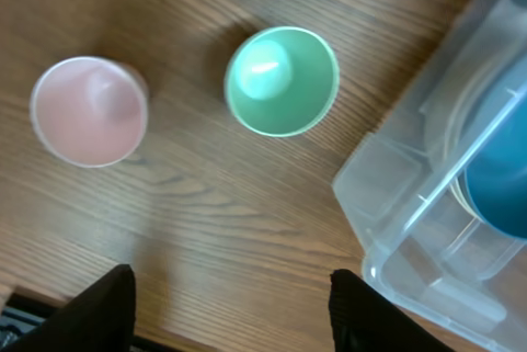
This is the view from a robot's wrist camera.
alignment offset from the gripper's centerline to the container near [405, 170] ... 15 centimetres right; 8 centimetres down
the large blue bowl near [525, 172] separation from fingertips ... 38 centimetres
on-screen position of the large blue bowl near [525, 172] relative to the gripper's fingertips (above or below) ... above
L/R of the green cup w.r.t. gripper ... right
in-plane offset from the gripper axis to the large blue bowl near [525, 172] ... 28 centimetres right; 9 centimetres down
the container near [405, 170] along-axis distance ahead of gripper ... 21 centimetres
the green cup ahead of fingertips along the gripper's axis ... 25 centimetres
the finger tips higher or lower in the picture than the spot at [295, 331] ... higher
